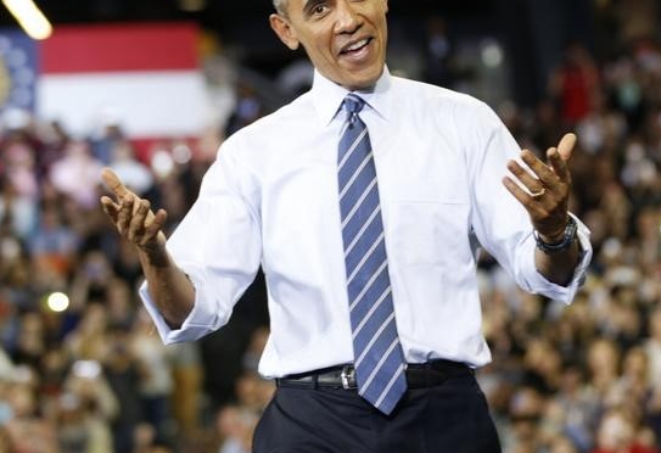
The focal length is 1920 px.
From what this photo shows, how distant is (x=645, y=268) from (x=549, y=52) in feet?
28.3

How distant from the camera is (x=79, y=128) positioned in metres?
22.7

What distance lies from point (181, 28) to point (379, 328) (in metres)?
19.4

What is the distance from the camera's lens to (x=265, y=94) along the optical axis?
21.9m

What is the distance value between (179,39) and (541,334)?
33.5 ft

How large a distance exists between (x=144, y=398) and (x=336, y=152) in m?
10.0

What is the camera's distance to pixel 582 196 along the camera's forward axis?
1719cm

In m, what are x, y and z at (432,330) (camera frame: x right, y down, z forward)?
(0.23, 0.24, 4.40)

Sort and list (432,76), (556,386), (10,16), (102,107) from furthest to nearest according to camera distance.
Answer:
(10,16)
(102,107)
(432,76)
(556,386)

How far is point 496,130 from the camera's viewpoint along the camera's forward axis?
15.1ft

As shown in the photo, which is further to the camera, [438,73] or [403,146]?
[438,73]

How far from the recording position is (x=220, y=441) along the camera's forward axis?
13702mm

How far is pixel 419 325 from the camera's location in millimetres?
4391

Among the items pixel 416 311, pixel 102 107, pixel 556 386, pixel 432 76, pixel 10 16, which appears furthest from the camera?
pixel 10 16

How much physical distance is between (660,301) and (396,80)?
29.8 feet

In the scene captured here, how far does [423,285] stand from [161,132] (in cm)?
1845

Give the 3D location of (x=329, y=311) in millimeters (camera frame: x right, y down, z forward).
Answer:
(-3, 193, 4403)

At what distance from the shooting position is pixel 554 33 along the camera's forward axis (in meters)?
23.0

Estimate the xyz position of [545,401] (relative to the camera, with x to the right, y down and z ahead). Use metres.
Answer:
(1.48, 1.20, 13.22)

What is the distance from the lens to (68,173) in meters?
18.3

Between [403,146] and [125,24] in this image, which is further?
[125,24]

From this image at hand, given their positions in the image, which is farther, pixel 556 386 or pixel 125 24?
pixel 125 24

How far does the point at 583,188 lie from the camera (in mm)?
17328
